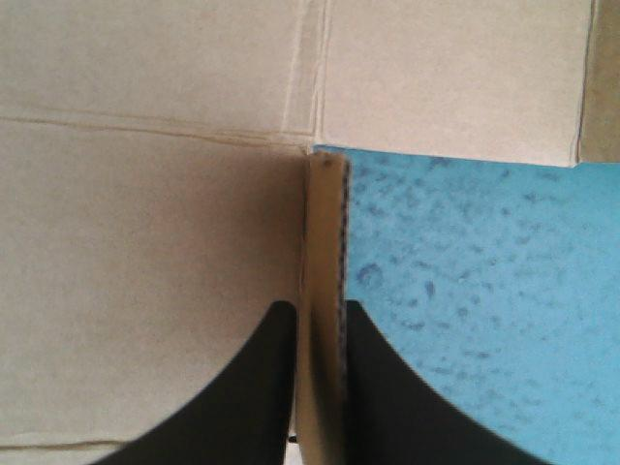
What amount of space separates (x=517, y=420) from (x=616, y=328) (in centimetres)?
5.5

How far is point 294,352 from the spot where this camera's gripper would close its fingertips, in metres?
0.01

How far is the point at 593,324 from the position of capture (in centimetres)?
19.3

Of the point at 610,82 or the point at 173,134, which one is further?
the point at 610,82

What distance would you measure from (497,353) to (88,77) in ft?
0.56

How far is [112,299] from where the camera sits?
153 mm

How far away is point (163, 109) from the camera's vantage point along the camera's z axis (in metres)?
0.15

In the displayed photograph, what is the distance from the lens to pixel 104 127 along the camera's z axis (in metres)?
0.15

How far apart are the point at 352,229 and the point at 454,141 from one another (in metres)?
0.05

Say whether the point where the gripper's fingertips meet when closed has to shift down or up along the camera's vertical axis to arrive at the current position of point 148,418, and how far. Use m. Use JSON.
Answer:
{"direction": "down", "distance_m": 0.036}

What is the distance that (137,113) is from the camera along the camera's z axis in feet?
0.49

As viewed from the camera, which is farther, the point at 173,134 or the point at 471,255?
the point at 471,255

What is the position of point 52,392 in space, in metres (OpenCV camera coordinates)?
(-0.080, 0.057, 0.151)

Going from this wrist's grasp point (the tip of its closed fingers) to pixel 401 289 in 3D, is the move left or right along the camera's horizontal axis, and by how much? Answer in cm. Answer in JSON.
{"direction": "right", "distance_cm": 3.2}

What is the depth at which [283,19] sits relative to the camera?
15.8 centimetres

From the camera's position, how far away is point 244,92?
0.16m

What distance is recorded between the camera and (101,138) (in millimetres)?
149

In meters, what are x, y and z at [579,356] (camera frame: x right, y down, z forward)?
(0.108, 0.058, 0.192)

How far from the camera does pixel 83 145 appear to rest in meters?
0.15

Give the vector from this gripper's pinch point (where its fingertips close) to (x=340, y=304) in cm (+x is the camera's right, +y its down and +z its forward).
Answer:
(0.5, -1.3, -2.5)

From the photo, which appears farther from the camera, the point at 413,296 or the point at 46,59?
the point at 413,296

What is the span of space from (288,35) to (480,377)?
0.14 metres

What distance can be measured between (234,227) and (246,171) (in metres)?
0.02

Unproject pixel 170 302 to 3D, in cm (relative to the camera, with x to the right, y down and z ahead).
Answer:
(-4.5, 3.0, 15.7)

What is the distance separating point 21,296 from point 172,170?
0.06m
